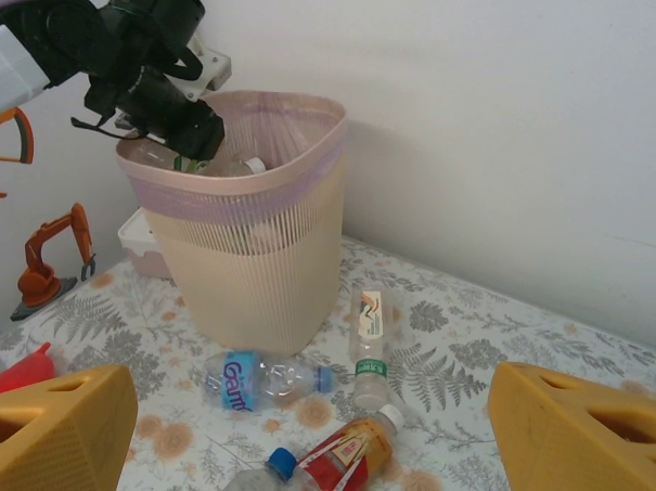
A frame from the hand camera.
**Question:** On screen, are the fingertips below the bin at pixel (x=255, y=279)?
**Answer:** yes

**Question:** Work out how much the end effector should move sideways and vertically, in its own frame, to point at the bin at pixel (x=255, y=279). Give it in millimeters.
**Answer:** left: 63mm; down: 195mm

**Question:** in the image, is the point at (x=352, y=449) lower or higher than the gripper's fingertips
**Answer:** lower

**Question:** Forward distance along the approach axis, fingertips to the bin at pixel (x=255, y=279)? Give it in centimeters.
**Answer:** ~34.5cm

